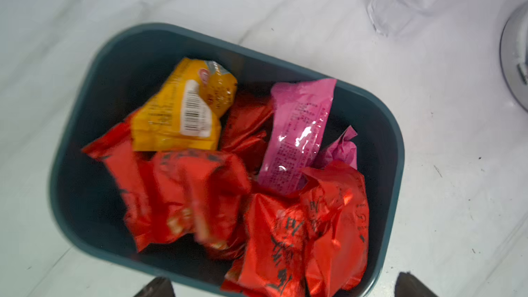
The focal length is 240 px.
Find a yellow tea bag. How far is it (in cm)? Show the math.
Pixel: (175, 121)
Edges: (168, 150), (200, 60)
Span in the image = sqrt((200 - 168)**2 + (150 - 60)**2) = 96 px
Physical span ~ 6.7 cm
Depth = focal length * physical span / span in the image = 240 * 6.7 / 96 = 16.8 cm
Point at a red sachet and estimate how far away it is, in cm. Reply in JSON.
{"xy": [334, 200], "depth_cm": 14.7}
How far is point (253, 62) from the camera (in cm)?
17.8
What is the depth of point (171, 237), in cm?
16.1
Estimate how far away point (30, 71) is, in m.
0.224
